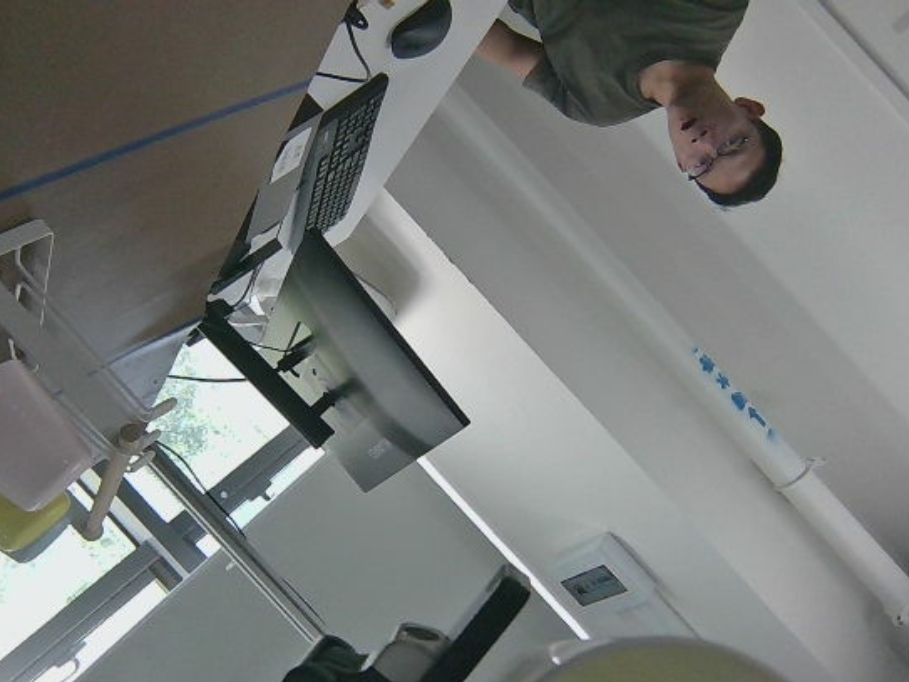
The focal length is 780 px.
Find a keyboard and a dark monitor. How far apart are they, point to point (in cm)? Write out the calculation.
Keyboard: pixel (345, 129), depth ≈ 114.3 cm
Dark monitor: pixel (352, 367), depth ≈ 108.7 cm
Difference in the image plane ≈ 35.2 cm
Depth difference = 114.3 - 108.7 = 5.6 cm
Distance = sqrt(difference in the image plane^2 + depth difference^2) = sqrt(35.2^2 + 5.6^2) = 35.6 cm
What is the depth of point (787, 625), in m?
2.331
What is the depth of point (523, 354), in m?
2.365
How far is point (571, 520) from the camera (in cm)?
264.6
